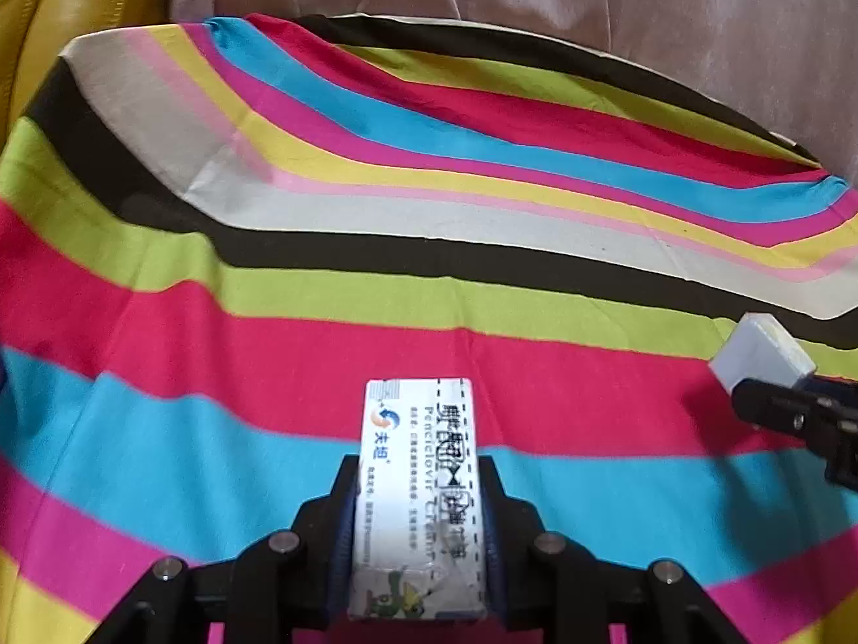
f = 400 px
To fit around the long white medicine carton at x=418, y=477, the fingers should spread 0.032 metres.
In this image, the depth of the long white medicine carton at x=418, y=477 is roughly 0.102 metres.
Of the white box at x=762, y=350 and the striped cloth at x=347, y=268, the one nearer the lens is the white box.
